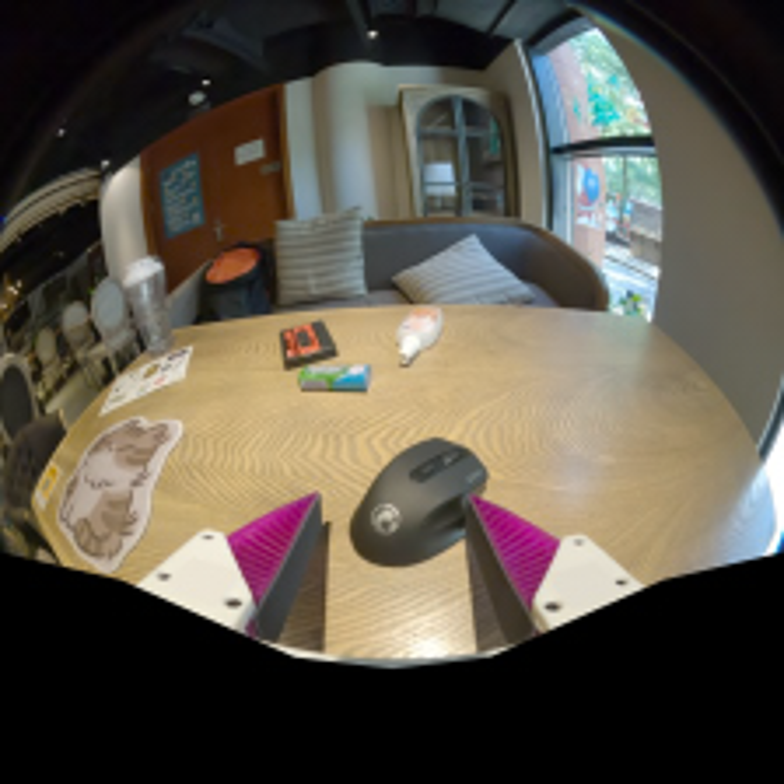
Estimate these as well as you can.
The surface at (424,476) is 37 mm above the table.
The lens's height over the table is 206 mm.
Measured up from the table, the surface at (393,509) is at 33 mm.
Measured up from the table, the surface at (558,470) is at 0 mm.
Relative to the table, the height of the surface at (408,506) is 34 mm.
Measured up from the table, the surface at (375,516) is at 29 mm.
